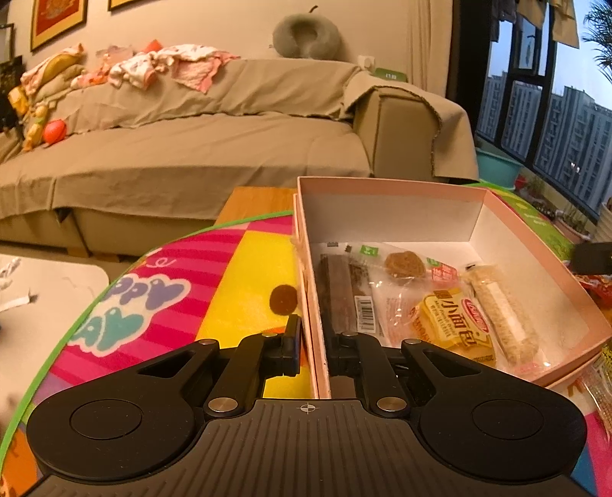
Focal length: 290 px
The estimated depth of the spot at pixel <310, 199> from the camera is twenty-three centimetres.
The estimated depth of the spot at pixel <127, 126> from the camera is one hundred fourteen centimetres.
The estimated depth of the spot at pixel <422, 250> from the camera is twenty-five centimetres.
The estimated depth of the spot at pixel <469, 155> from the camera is sixty-two centimetres.
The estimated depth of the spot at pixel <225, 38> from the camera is one hundred eleven centimetres.
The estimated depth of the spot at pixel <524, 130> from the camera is two hundred twelve centimetres.
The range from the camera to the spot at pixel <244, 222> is twenty-nine centimetres.
